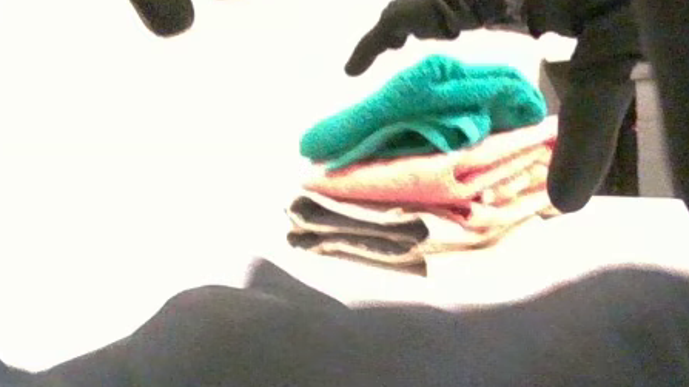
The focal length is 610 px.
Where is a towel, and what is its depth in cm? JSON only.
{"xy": [440, 105], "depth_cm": 48.8}
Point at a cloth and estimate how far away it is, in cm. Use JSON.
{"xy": [487, 171], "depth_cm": 50.5}
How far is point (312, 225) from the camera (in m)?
0.567
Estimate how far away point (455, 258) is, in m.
0.493
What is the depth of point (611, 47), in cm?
23.5
